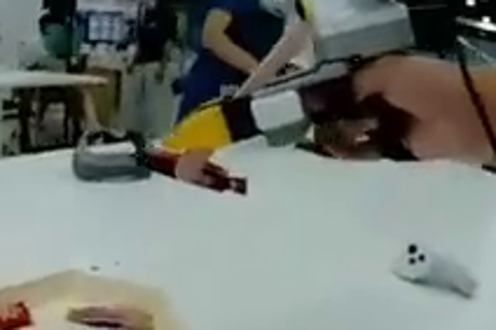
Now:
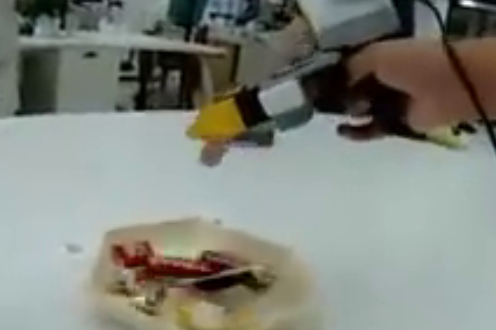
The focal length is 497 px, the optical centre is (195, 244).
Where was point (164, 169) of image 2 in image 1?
[40, 219]
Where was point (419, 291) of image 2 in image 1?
[306, 314]
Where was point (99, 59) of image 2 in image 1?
out of view
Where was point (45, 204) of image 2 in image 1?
out of view
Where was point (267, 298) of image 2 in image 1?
out of view
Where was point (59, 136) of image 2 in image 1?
out of view
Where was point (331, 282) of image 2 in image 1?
[212, 318]
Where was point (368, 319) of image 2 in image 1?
out of view
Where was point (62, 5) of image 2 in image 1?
out of view
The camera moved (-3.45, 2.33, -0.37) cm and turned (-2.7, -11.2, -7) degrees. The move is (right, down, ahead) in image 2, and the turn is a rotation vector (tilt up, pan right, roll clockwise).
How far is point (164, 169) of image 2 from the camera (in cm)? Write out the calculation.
Same point in image 1: (40, 219)
Lens distortion: too large to triangulate
Depth ≈ 79.1 cm
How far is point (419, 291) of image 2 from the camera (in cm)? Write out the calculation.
Same point in image 1: (306, 314)
Lens distortion: too large to triangulate
Depth ≈ 54.4 cm
